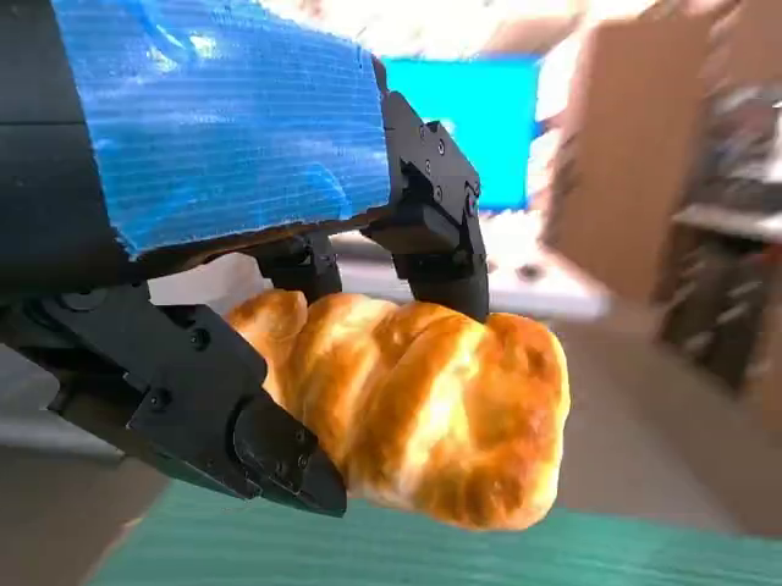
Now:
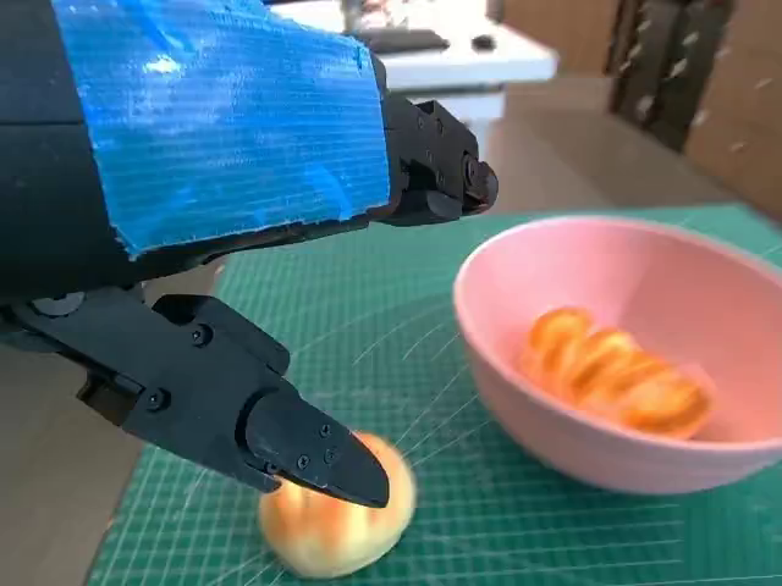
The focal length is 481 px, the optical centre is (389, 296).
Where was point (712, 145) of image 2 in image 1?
[777, 400]
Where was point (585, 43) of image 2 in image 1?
[635, 274]
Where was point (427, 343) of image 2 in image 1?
out of view
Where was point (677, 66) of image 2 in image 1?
[727, 313]
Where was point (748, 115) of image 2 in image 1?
out of view
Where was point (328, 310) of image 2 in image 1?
out of view
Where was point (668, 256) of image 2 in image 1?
out of view
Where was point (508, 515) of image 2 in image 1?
out of view
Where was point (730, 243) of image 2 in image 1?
out of view
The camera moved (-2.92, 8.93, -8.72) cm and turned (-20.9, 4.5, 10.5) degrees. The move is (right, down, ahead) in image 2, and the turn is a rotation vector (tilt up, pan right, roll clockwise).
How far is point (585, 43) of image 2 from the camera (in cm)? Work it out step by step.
In image 1: (635, 274)
Lens distortion: small
Corrected for the turn = (635, 274) rotated by (20.9, -4.5, -10.5) degrees = (586, 46)
Disparity in y = 46 - 43 = 3 px, too small to triangulate
Estimated depth ≈ 326.0 cm
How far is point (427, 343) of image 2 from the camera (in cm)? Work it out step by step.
In image 1: out of view, so can't triangulate
Estimated depth ≈ 37.5 cm
